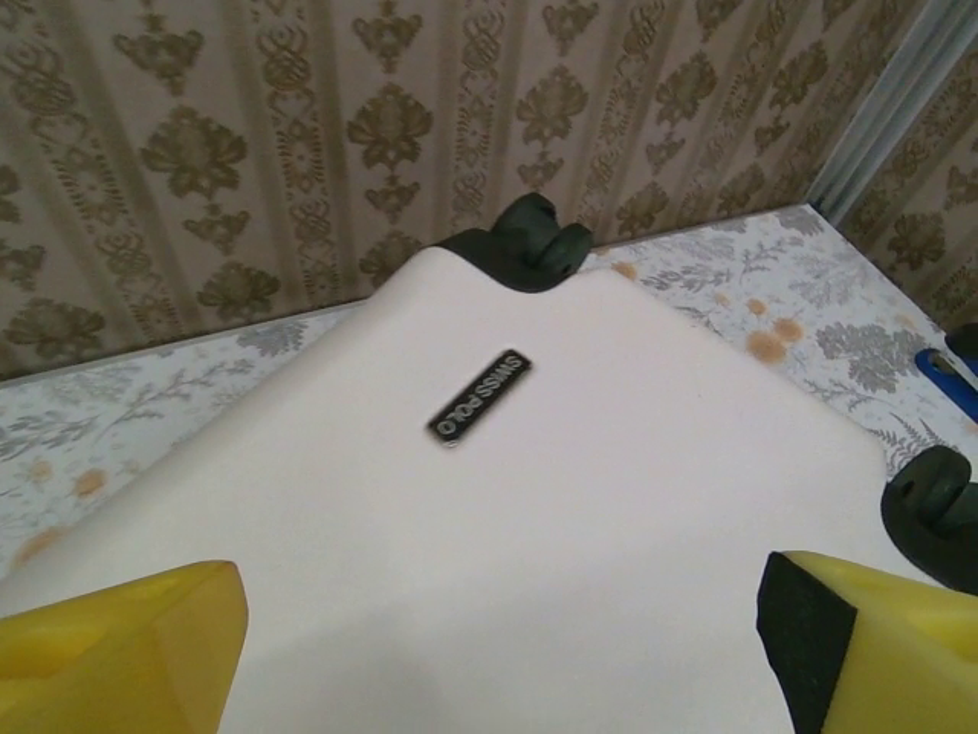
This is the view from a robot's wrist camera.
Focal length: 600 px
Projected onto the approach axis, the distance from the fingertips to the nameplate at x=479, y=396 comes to 14.4 centimeters.
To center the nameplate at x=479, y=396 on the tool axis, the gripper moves 0.9 centimeters to the left and 4.4 centimeters down.
